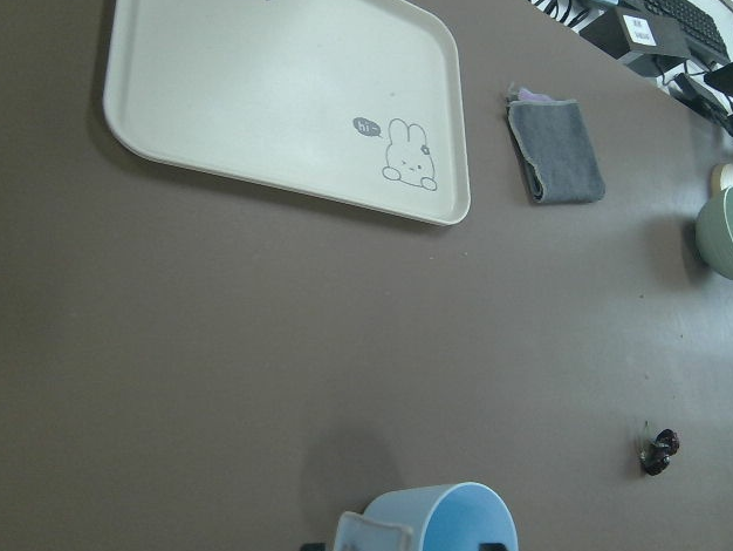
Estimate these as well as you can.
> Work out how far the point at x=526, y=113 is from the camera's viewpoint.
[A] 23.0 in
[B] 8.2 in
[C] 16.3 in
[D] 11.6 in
[A]
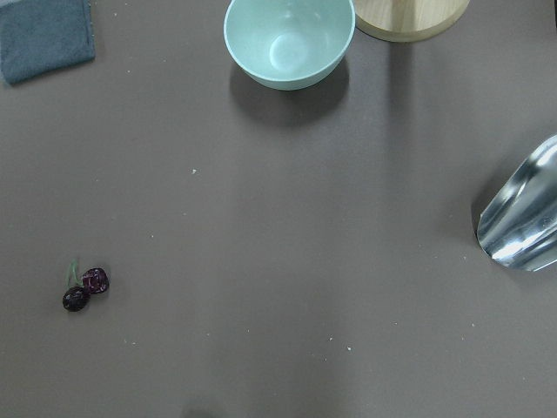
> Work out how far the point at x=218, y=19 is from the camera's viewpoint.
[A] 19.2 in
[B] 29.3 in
[A]
